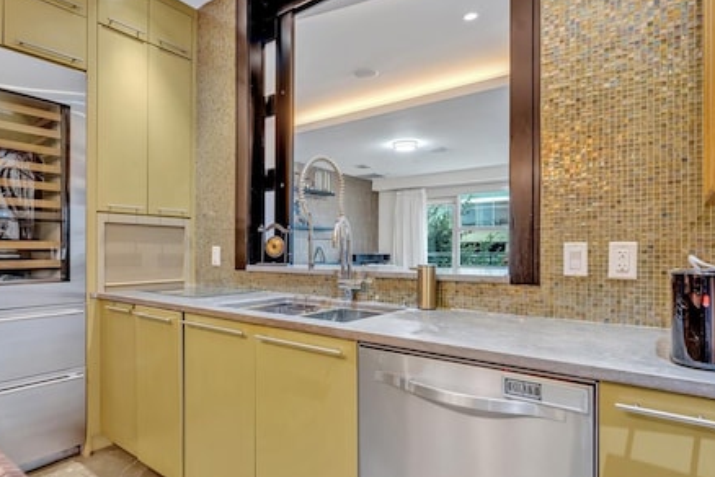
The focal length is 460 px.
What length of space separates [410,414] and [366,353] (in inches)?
8.2

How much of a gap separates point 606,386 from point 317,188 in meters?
2.14

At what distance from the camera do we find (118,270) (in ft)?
8.36

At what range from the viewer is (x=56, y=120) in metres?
2.29

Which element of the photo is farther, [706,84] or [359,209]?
[359,209]

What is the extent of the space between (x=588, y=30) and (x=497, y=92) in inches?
69.3

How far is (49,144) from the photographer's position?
2.27 m

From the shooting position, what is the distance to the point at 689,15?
144cm

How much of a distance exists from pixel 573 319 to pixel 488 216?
1.60 meters

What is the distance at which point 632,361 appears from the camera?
3.57 ft

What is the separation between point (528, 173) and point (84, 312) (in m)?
2.26

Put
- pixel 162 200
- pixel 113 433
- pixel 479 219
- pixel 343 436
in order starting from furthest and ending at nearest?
pixel 479 219 > pixel 162 200 > pixel 113 433 > pixel 343 436

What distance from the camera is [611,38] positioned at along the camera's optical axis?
5.12 feet

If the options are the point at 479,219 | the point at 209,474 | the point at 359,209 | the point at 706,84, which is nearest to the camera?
the point at 706,84

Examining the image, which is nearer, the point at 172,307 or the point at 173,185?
the point at 172,307

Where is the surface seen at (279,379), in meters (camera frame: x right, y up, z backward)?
(-0.28, -0.49, -1.57)

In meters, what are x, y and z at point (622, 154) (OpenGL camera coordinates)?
(0.83, 0.26, -1.53)

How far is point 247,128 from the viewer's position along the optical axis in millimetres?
2643

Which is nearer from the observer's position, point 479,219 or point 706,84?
point 706,84

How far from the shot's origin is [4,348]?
2030 millimetres

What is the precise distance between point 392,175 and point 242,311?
380 cm

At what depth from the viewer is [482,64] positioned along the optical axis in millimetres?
3508

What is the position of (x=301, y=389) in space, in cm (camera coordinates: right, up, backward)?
(-19, -51, -152)
